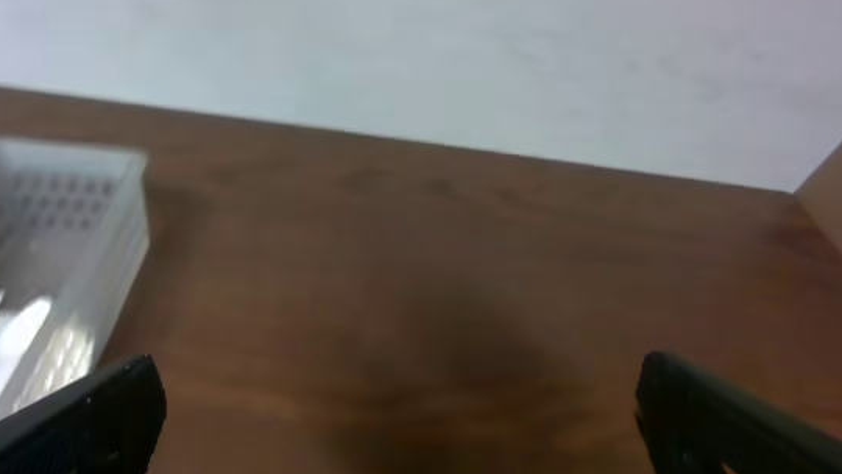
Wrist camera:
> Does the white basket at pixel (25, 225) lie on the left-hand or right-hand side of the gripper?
left
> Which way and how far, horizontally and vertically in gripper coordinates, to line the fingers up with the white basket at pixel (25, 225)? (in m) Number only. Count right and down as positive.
[-0.302, 0.113]
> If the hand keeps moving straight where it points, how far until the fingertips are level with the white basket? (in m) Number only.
0.295
